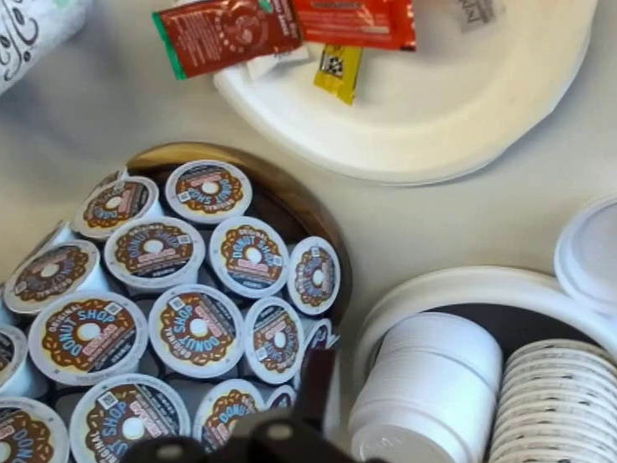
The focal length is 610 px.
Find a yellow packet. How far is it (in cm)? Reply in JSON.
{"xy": [338, 71], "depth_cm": 34.7}
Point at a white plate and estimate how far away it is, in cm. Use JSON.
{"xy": [423, 146], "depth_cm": 36.2}
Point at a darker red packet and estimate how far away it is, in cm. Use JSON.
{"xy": [227, 37], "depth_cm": 33.8}
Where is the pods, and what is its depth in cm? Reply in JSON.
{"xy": [91, 333], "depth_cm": 29.2}
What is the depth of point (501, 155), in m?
0.368
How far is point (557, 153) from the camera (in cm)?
35.9
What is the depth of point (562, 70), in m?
0.308
